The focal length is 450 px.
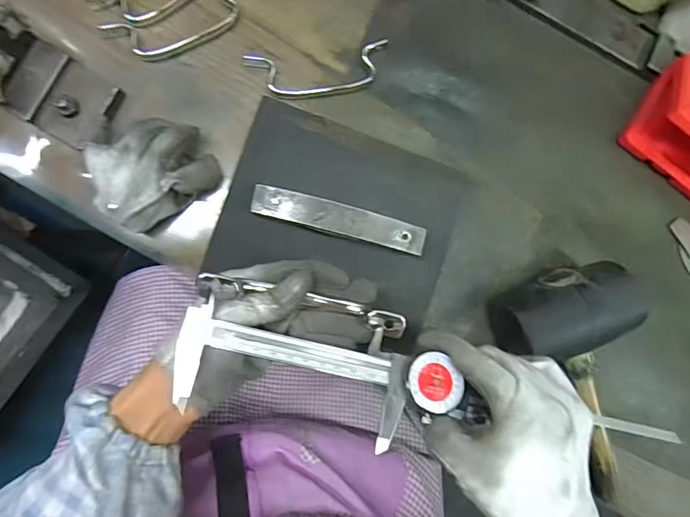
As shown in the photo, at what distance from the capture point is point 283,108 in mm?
403

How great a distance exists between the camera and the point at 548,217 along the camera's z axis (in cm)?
45.3

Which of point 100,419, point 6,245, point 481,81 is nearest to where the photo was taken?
point 100,419

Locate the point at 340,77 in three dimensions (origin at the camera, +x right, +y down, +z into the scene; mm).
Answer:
(-4, -170, 424)

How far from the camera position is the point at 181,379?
0.821ft

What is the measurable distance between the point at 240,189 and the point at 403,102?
0.173 m

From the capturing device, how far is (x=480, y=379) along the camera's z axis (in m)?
0.265

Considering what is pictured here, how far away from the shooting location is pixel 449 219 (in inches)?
17.11

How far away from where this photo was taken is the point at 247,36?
0.407 meters

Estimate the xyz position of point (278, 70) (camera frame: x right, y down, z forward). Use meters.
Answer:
(-0.061, -0.171, 0.409)

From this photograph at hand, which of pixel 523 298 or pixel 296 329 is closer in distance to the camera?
pixel 296 329

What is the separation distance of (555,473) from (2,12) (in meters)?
0.458

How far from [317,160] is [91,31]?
0.728 feet

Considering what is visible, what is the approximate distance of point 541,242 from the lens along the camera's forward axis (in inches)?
17.67

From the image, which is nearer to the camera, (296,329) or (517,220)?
(296,329)

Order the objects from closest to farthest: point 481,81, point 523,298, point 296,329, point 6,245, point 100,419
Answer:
point 100,419, point 296,329, point 523,298, point 481,81, point 6,245

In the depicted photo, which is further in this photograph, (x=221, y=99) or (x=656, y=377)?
(x=656, y=377)

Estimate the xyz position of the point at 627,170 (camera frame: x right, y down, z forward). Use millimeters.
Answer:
(285, -89, 460)

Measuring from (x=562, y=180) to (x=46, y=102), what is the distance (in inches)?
18.54

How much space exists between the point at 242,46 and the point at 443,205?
0.235 metres

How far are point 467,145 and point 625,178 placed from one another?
16.9cm

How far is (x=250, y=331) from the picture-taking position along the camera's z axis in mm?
272

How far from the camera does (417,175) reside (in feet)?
1.397
